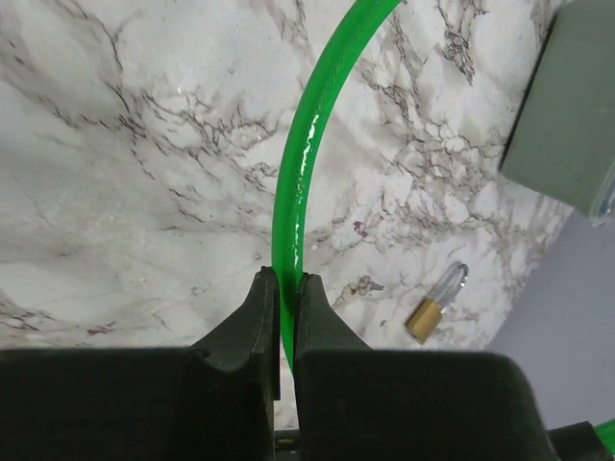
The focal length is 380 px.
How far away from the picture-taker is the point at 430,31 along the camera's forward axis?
280 millimetres

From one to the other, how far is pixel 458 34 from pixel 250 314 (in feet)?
1.00

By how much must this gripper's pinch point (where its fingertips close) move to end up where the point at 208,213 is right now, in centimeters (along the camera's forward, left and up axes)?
(7.2, 5.4, 3.1)

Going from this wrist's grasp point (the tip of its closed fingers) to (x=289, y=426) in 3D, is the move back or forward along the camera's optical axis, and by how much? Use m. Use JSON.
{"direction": "back", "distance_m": 0.090}

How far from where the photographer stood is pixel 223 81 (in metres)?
0.20

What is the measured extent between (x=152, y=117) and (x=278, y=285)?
11.2 centimetres

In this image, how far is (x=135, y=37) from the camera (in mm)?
163

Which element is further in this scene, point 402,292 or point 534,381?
point 534,381

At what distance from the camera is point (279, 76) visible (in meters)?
0.21

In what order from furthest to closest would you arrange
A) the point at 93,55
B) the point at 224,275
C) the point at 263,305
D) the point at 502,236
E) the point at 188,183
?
the point at 502,236
the point at 224,275
the point at 188,183
the point at 93,55
the point at 263,305

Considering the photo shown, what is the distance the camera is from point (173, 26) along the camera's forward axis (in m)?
0.17

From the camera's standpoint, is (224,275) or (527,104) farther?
(527,104)

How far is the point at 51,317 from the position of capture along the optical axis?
18.8 centimetres

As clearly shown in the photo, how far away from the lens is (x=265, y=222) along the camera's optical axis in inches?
9.93

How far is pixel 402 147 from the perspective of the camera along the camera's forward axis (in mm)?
314

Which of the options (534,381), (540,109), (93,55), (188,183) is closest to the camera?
(93,55)

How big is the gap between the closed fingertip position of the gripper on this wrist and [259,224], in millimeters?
107

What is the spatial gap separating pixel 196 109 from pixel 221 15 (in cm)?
4.6

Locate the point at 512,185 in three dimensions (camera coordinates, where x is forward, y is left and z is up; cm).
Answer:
(50.0, -27.0, 6.6)

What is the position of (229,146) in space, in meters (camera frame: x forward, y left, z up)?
(0.213, 0.046, 0.050)

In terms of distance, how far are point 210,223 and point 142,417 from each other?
0.662 ft

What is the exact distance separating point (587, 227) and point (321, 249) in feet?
2.35

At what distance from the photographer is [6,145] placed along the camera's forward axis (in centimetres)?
15.0

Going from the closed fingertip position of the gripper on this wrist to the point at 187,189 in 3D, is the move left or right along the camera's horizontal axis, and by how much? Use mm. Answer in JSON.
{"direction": "left", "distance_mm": 61}

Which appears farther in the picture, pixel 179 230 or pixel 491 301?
pixel 491 301

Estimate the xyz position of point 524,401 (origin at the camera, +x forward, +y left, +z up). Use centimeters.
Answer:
(3.1, -1.8, -1.4)

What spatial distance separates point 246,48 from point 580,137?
1.146ft
